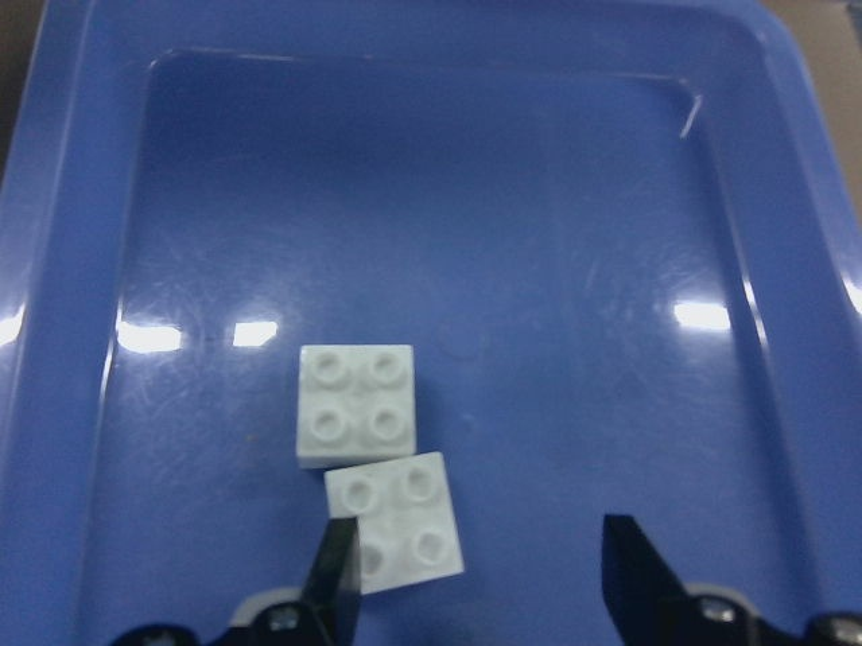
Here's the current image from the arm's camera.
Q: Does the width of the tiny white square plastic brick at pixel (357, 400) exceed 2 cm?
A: yes
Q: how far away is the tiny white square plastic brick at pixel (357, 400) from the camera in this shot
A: around 17.5 cm
